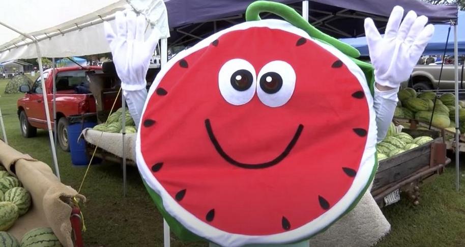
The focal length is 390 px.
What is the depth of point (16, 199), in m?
3.266
